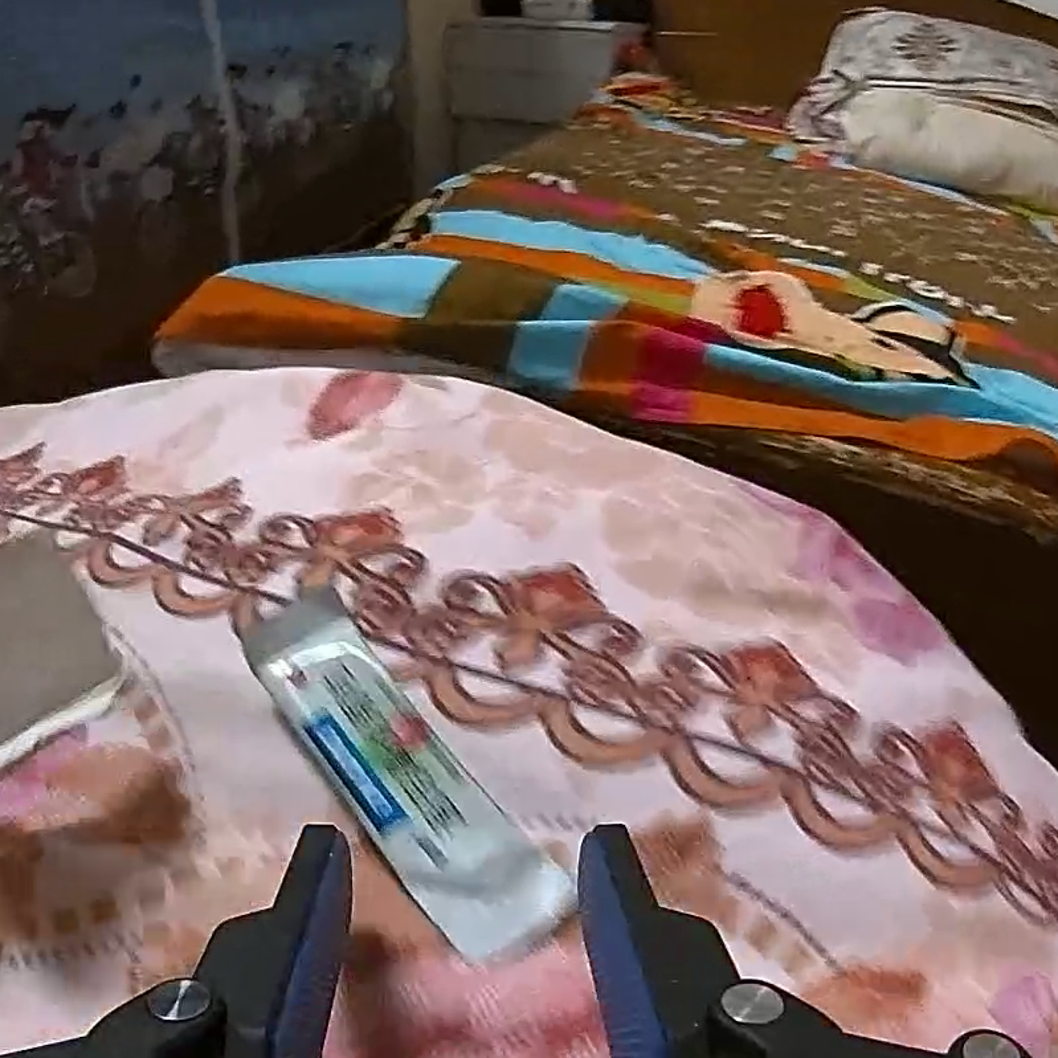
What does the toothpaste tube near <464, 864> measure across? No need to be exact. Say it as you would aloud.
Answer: twenty-one millimetres
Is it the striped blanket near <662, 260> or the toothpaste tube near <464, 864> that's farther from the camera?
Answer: the striped blanket
